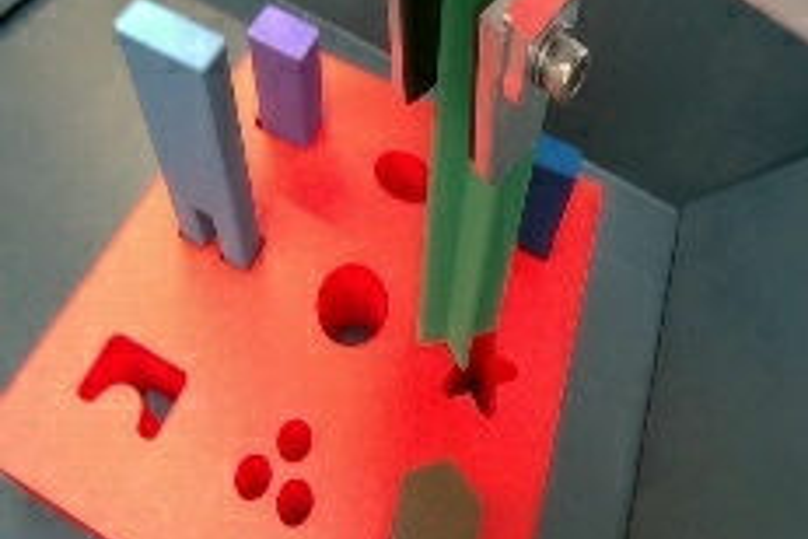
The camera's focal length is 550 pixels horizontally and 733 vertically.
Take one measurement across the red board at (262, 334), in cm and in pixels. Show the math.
Physical span ≈ 22.7 cm
Opposite edges: (102, 257), (542, 471)
Span in pixels = √((542 - 102)² + (471 - 257)²) = 489 px
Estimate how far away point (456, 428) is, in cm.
25.1
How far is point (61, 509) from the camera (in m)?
0.221
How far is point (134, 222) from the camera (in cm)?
28.0
